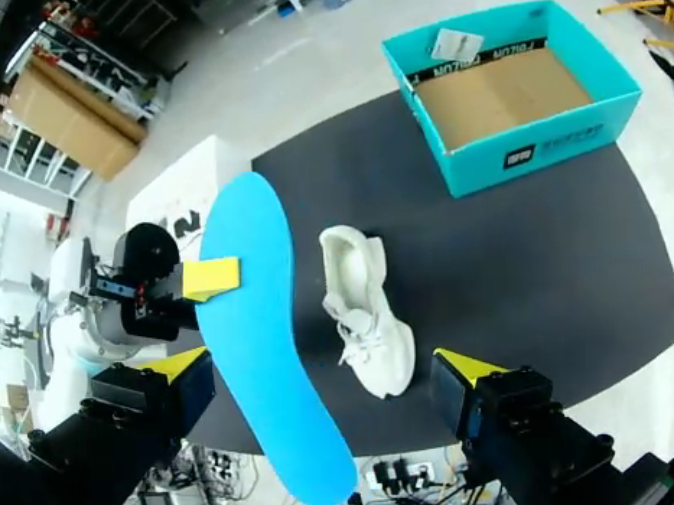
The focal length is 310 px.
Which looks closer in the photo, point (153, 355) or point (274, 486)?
point (274, 486)

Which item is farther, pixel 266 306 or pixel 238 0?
pixel 238 0

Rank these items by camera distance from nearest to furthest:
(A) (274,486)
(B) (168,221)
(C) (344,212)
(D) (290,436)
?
(D) (290,436) < (C) (344,212) < (B) (168,221) < (A) (274,486)

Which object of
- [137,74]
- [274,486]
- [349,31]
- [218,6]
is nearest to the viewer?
[274,486]

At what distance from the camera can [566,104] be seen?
0.431 metres

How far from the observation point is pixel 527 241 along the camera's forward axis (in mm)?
441

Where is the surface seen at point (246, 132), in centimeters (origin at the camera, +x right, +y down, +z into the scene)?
(-64.0, -85.5, 198.2)

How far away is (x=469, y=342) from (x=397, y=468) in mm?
866

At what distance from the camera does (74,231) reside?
11.147 feet

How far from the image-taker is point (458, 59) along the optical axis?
51.3 cm

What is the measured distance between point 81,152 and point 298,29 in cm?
269.6

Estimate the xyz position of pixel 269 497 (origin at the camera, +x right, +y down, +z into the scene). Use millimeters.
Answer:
(-362, 1384, 1283)

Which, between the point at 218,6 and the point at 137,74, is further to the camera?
the point at 137,74

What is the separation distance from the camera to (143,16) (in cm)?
259.9

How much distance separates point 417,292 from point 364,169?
0.871 ft

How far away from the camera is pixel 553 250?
417 mm

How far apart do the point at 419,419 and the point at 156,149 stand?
3.180 metres

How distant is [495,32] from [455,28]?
0.100 meters

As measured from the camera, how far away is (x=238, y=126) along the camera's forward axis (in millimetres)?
2039

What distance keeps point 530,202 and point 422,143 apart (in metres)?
0.238

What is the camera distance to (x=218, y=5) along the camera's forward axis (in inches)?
90.97

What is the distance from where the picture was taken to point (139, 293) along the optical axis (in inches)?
8.23

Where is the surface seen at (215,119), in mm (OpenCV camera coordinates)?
(-992, -1101, 2208)
